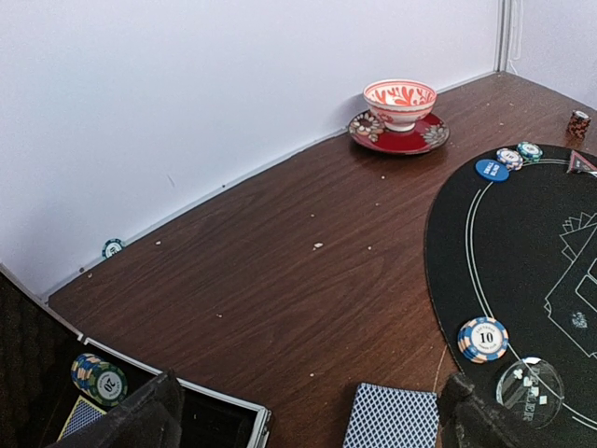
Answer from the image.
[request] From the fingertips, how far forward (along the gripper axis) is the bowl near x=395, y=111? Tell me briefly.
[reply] The bowl near x=395, y=111 is 15.2 inches ahead.
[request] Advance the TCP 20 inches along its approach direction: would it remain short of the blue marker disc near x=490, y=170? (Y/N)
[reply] N
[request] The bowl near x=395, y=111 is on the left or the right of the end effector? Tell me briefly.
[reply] right
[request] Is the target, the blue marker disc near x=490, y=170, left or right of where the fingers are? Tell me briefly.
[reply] Right, that's it.
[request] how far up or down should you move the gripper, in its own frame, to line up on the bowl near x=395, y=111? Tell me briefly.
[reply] Offset is 2.9 inches up.
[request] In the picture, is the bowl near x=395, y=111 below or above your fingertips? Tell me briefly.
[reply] In the picture, the bowl near x=395, y=111 is above the fingertips.
